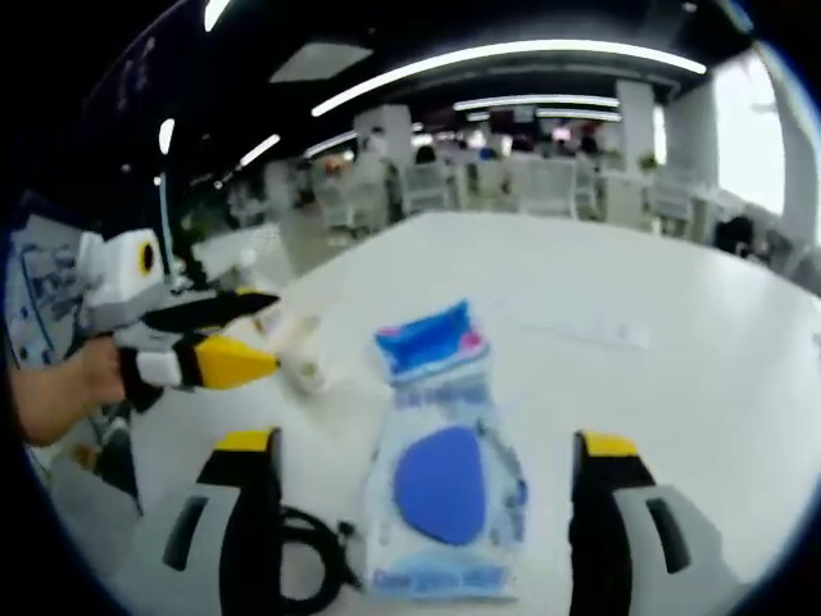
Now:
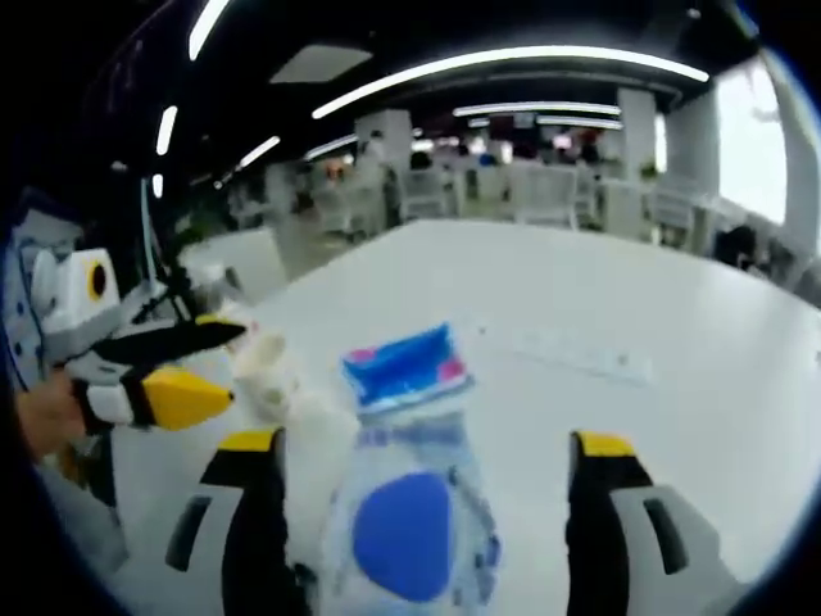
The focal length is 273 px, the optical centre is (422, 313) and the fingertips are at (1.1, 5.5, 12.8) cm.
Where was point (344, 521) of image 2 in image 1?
[386, 475]
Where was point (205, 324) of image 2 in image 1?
[245, 294]
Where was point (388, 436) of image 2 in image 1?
[420, 398]
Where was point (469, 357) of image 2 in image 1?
[486, 329]
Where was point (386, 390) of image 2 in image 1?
[416, 360]
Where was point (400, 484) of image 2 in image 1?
[434, 438]
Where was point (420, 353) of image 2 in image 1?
[443, 327]
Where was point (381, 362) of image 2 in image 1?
[410, 336]
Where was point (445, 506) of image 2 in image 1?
[476, 456]
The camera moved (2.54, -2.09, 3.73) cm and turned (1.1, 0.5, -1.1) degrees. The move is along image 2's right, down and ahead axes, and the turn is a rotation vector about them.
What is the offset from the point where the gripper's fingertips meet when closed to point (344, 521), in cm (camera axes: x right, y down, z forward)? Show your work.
Same point in image 1: (386, 475)
Lens distortion: too large to triangulate
Depth ≈ 16.2 cm
Right of the camera ≈ -6.2 cm
Down from the camera ≈ 16.4 cm
Offset = (right, down, depth) - fingertips = (-6.2, 16.4, 16.2) - (1.1, 5.5, 12.8) = (-7.3, 10.9, 3.4) cm
Between the fingers? no
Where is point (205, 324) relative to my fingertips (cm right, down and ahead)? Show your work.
Same point in image 1: (245, 294)
Lens distortion: too large to triangulate
Depth ≈ 17.1 cm
Right of the camera ≈ -17.7 cm
Down from the camera ≈ 0.9 cm
Offset = (right, down, depth) - fingertips = (-17.7, 0.9, 17.1) - (1.1, 5.5, 12.8) = (-18.8, -4.6, 4.3) cm
Between the fingers? no
